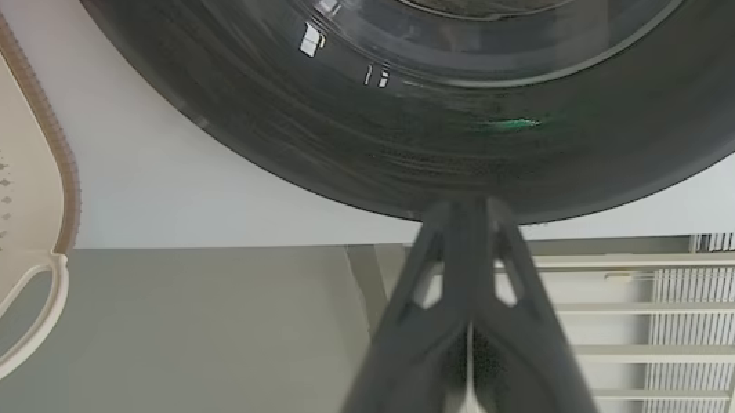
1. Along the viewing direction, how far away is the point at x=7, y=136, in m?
0.510m
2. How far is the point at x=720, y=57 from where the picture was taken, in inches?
15.1in
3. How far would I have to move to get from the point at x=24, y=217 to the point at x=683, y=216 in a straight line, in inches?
19.4in
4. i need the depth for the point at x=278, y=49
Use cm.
46.8cm
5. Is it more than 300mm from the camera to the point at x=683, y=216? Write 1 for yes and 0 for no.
1
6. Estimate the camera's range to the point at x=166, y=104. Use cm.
49.0cm
